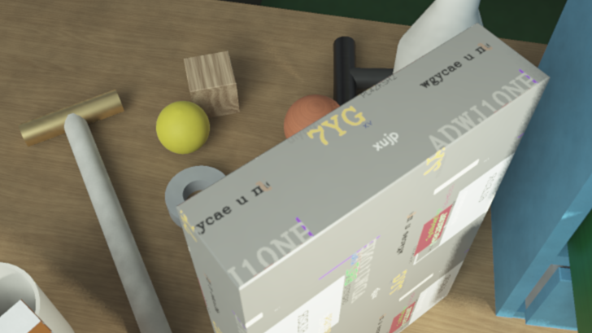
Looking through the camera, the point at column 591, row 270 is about 44.8 centimeters away.
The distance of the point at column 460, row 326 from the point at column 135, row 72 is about 46.5 centimeters.
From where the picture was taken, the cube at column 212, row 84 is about 69.5 centimeters away.
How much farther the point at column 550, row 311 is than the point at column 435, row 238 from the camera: 10.6 centimeters.
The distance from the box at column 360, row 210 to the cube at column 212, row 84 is 41.1 centimeters.
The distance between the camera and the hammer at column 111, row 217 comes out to 63.1 centimeters.
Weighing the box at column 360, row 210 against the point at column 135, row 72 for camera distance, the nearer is the box at column 360, row 210.
